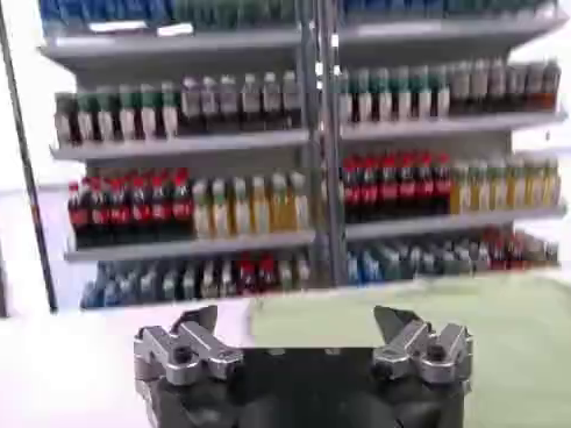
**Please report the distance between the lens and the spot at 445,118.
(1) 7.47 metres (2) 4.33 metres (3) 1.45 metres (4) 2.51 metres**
3

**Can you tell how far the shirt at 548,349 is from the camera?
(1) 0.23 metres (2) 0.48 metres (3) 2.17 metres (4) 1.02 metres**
2

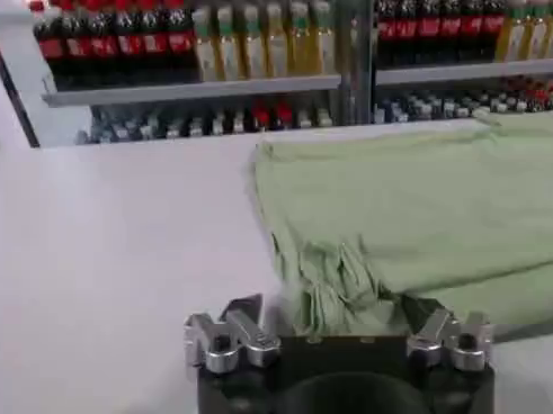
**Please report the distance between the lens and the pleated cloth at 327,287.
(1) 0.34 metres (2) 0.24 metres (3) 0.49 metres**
2

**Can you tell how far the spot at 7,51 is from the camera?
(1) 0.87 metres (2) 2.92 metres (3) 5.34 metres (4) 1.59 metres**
4

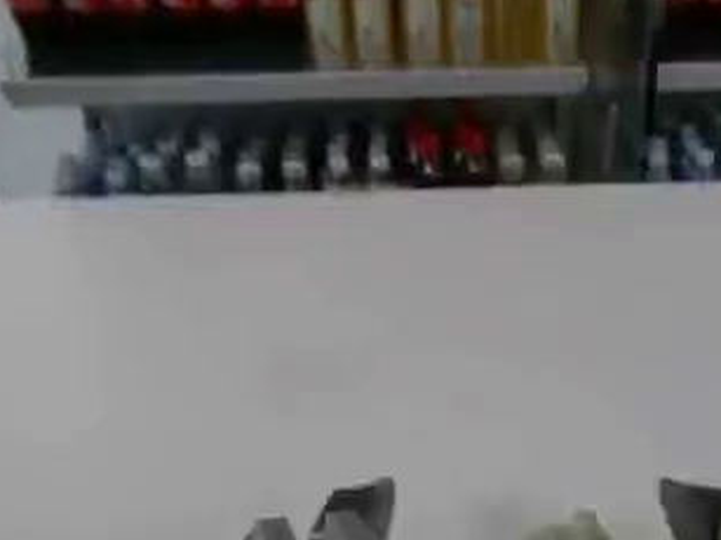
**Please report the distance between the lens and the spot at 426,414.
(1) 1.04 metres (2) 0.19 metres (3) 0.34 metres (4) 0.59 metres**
3

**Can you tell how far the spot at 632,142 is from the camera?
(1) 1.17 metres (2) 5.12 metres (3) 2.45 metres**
1

